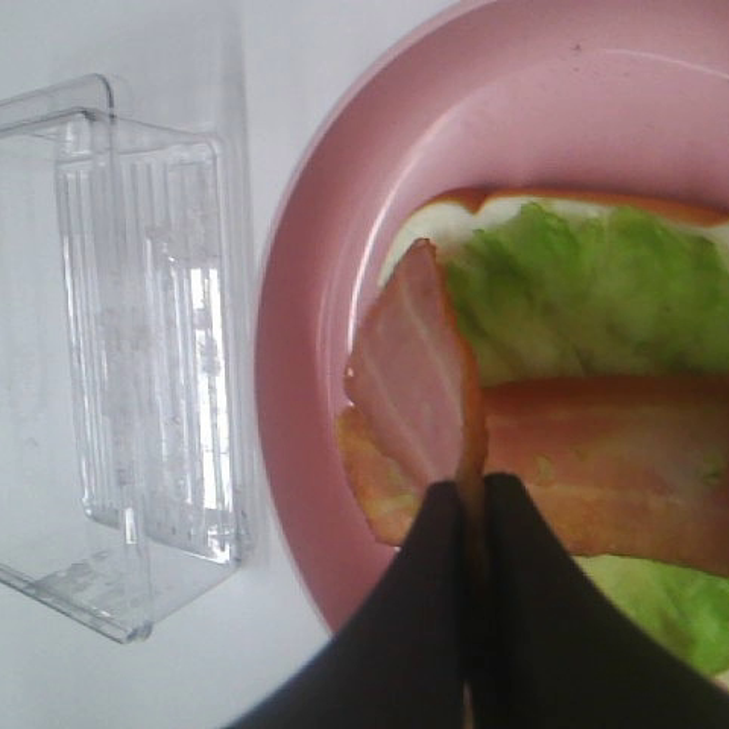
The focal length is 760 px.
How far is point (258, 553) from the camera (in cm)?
29.7
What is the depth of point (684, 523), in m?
0.159
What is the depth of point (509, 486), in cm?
11.4
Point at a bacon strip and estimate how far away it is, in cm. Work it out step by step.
Position in the image: (705, 471)
Edges: (660, 377), (665, 561)
Size in pixels = √((665 − 660)² + (561 − 377)²) = 184 px
Real size ≈ 4.0 cm
Depth = focal length × real size / size in pixels = 760 × 4.0 / 184 = 16.5 cm
